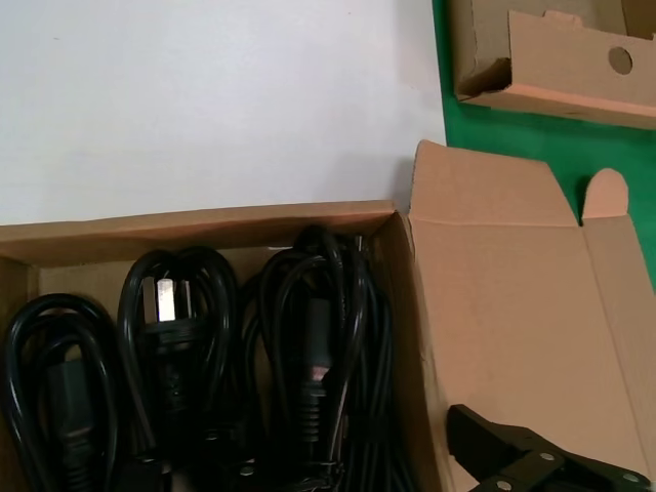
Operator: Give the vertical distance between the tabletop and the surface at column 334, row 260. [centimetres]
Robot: 5.6
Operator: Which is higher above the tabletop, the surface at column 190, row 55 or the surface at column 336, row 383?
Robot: surface at column 336, row 383
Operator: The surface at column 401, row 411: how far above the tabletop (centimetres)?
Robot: 3.4
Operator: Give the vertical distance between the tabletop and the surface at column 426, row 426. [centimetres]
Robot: 5.6
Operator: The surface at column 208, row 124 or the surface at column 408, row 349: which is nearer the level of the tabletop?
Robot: surface at column 208, row 124
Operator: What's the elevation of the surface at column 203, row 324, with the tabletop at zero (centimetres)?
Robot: 3.7
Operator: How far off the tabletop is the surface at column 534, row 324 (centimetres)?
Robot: 2.7
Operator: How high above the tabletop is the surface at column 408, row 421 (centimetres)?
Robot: 4.1
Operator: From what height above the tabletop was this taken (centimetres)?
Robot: 23.1
